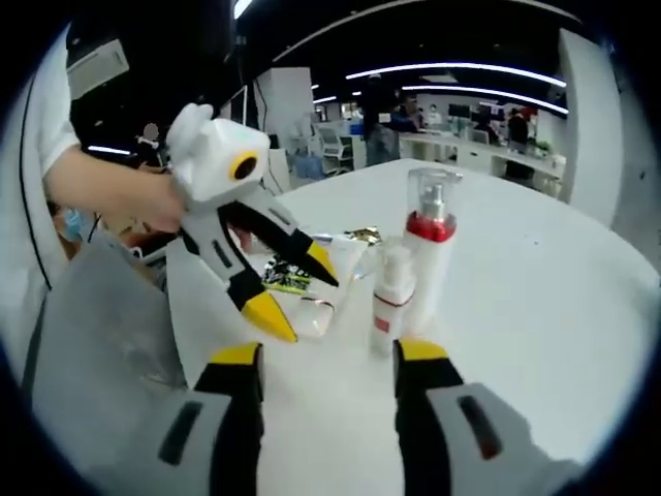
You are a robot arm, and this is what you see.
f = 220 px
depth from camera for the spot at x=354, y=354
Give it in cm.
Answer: 20.1 cm
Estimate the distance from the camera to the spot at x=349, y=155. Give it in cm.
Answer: 319.1 cm
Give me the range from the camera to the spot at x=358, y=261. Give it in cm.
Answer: 32.6 cm
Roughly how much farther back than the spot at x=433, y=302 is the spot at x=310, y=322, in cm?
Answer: 3.1 cm
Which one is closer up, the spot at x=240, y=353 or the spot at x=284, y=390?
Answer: the spot at x=240, y=353
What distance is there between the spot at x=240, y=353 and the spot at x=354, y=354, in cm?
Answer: 14.6 cm
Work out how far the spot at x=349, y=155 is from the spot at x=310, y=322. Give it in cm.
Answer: 335.4 cm
